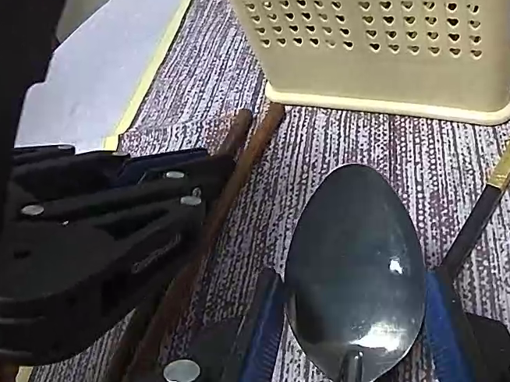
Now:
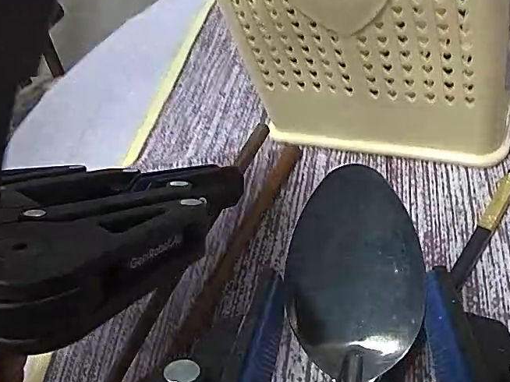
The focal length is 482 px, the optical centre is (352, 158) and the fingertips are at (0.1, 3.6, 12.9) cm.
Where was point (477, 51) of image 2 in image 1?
[484, 0]
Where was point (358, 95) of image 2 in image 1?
[358, 50]
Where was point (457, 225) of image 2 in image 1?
[465, 185]
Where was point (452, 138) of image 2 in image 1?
[459, 94]
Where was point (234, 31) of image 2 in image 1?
out of view
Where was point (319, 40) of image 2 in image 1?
out of view
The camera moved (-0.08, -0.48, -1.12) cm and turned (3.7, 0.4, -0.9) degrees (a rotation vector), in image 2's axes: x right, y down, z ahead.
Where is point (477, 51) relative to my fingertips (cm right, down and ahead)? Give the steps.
Same point in image 1: (484, 0)
Lens distortion: too large to triangulate
Depth by eye ≈ 17.9 cm
Right of the camera ≈ 4.9 cm
Down from the camera ≈ -4.1 cm
Offset = (right, down, depth) - fingertips = (4.9, -4.1, 17.9) - (0.1, 3.6, 12.9) = (4.8, -7.7, 5.0) cm
Between the fingers? no
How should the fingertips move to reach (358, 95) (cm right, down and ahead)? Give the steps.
Same point in image 1: (358, 50)
Lens distortion: too large to triangulate
Depth by eye ≈ 22.1 cm
Right of the camera = (x - centre x) · depth / focal length = (358 - 352) · 22.1 / 482 = 0.3 cm
Down from the camera = (y - centre y) · depth / focal length = (95 - 158) · 22.1 / 482 = -2.9 cm
Offset = (right, down, depth) - fingertips = (0.3, -2.9, 22.1) - (0.1, 3.6, 12.9) = (0.2, -6.5, 9.2) cm
Between the fingers? no
